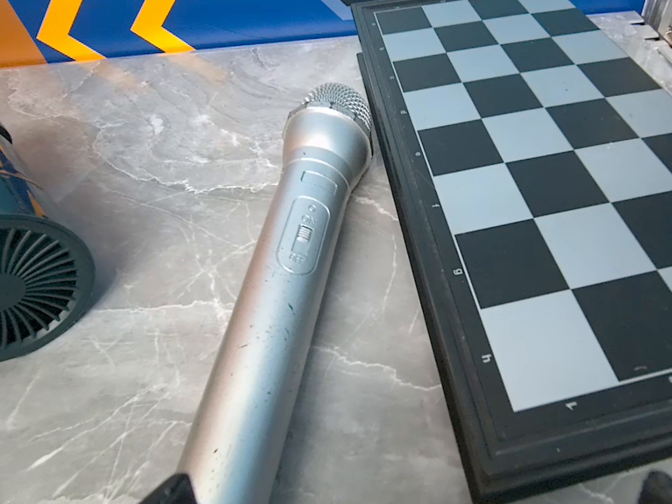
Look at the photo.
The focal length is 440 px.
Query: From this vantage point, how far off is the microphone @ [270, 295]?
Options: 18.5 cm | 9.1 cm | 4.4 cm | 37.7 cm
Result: 18.5 cm
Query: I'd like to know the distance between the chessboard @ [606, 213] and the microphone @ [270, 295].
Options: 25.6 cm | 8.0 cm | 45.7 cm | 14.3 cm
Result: 14.3 cm
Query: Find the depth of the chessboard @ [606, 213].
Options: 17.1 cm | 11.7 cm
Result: 17.1 cm
